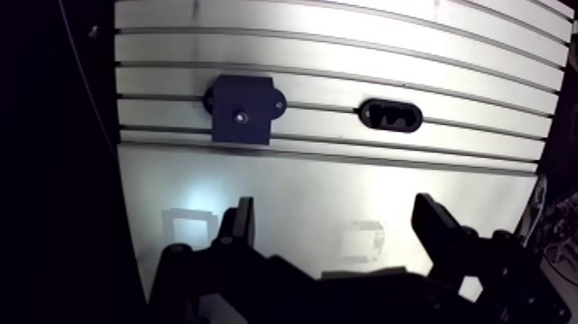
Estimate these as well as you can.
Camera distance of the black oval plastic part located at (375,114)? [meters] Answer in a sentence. Measured from the camera, the black oval plastic part located at (375,114) is 0.465m away.
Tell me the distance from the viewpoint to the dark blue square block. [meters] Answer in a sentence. Looking through the camera, the dark blue square block is about 0.402m away.
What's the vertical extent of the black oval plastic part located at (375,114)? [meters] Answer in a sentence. In this pose, the height of the black oval plastic part located at (375,114) is 0.028m.
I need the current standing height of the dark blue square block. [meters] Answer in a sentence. As it sits, the dark blue square block is 0.071m tall.
